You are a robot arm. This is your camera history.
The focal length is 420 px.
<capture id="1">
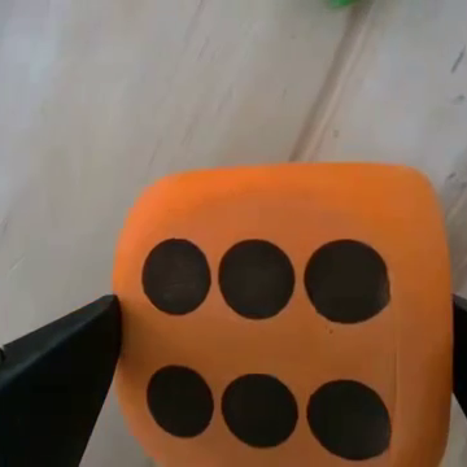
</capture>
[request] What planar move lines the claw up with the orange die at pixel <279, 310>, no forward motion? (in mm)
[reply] left: 2 mm / up: 9 mm
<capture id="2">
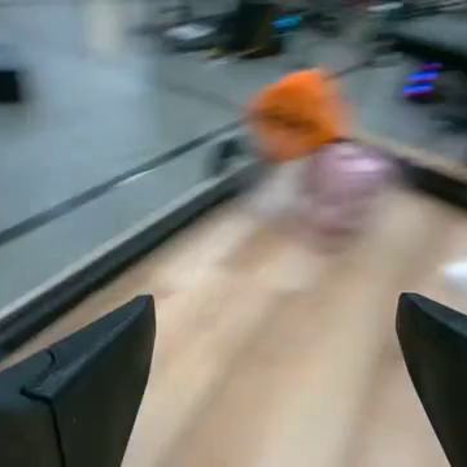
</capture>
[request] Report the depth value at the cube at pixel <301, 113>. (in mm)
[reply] 442 mm
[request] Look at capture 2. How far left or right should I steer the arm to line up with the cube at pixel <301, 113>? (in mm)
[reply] right: 52 mm
